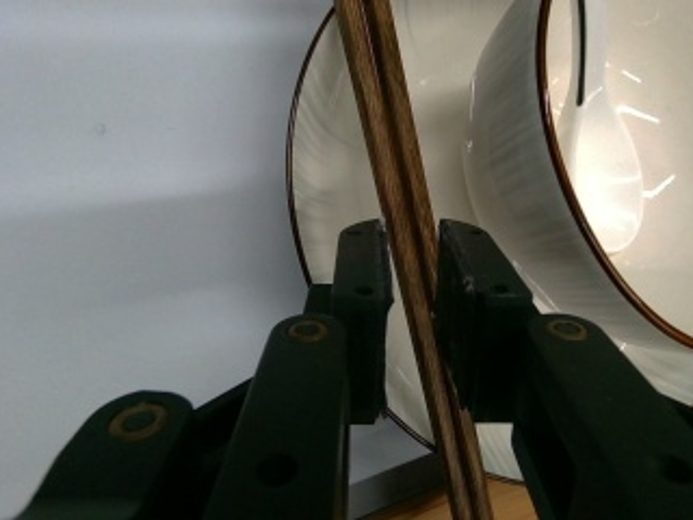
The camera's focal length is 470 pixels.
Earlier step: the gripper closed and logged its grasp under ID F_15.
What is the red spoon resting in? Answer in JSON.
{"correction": "the spoon is white, not red", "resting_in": "a white bowl with a brown rim"}
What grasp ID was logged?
F_15
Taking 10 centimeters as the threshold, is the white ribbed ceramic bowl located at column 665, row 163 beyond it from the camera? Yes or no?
yes
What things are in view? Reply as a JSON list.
["chopsticks", "plate", "bowl", "spoon", "gripper"]
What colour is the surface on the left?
Pale bluish white
